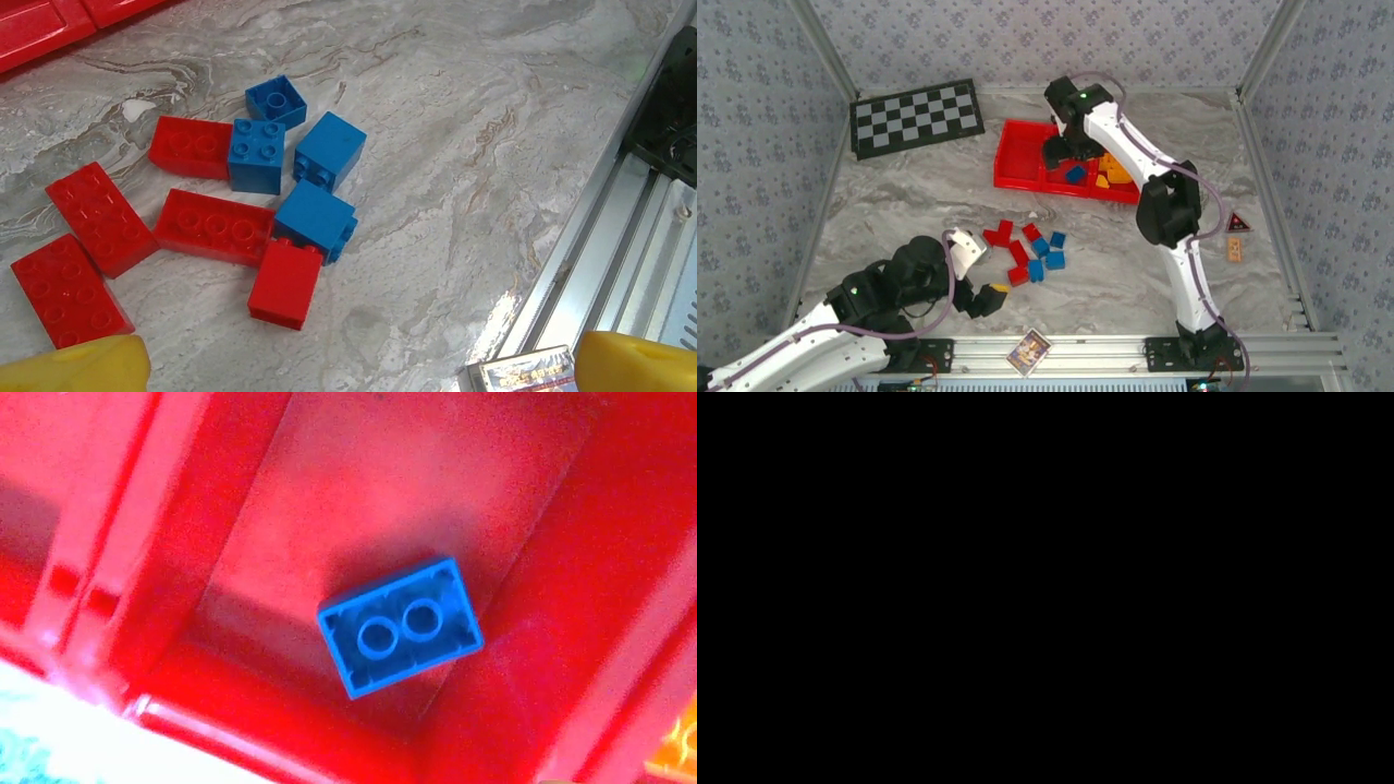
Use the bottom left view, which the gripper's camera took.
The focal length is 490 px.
What is the distance between the camera and the blue lego located at 402,629? Tell me briefly. Answer: 16.6 centimeters or so.
Guess the length of the blue lego located at 402,629. Tell me briefly. Answer: 4.9 centimeters end to end.
Am I right that the blue lego located at 402,629 is wider than 5.2 centimeters? Answer yes or no. Answer: no
